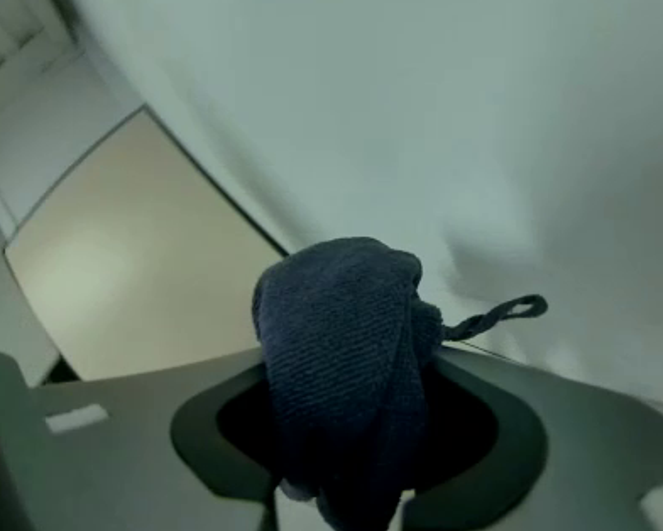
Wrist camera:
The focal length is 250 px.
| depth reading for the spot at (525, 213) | 0.115 m. |
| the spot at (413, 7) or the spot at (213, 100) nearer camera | The spot at (413, 7). |
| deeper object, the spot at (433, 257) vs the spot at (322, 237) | The spot at (322, 237). |
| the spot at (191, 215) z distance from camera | 0.871 m. |
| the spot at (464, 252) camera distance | 0.187 m. |
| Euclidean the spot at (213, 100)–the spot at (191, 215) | 0.676 m. |
